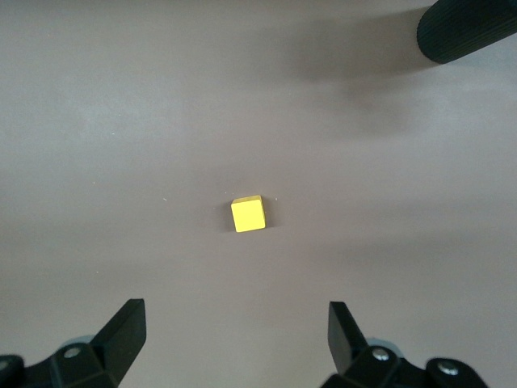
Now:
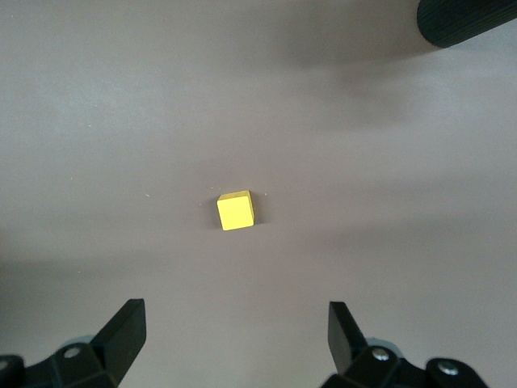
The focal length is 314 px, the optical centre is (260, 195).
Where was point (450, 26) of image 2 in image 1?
[447, 44]
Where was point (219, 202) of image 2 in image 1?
[233, 205]
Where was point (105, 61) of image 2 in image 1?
[130, 74]
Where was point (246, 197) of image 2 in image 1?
[259, 201]
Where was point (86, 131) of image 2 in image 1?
[109, 138]
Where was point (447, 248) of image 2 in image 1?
[449, 252]
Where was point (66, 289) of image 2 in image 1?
[84, 289]
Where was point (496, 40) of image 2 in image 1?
[490, 57]
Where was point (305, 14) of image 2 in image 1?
[314, 33]
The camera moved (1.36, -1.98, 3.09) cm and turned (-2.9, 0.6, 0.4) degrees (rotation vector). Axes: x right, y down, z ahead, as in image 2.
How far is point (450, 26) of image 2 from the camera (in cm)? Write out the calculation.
In image 1: (447, 44)
Lens distortion: small
Without the rotation = (447, 44) rotated by (2.9, -0.6, -0.4) degrees = (446, 24)
Parallax in x = 446 - 450 = -4 px, too small to triangulate
Depth by eye: about 41.9 cm
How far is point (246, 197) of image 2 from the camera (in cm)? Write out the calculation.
In image 1: (259, 201)
Lens distortion: small
Without the rotation = (259, 201) rotated by (2.9, -0.6, -0.4) degrees = (256, 185)
Parallax in y = 185 - 197 = -12 px
Pixels from centre = 185 - 195 = -10 px
Depth = (focal length * move down - pixels from centre * move ahead) / parallax = (314 * (-1.98) - (-10) * 3.09) / (-12) = (-621.72 - (-30.9)) / (-12) = -590.82 / (-12) = 49.2 cm
